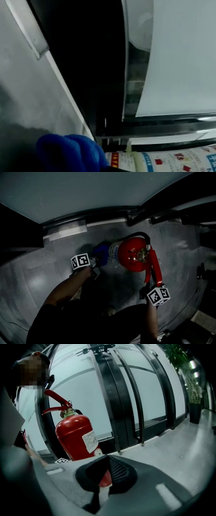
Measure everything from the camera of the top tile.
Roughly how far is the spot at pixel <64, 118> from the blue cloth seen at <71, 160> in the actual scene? around 19.4 cm
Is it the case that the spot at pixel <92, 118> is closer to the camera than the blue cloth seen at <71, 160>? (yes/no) no
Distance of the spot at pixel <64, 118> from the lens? around 23.3 cm
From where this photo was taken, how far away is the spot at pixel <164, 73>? around 28.8 cm
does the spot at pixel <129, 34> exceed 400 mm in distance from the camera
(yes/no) no
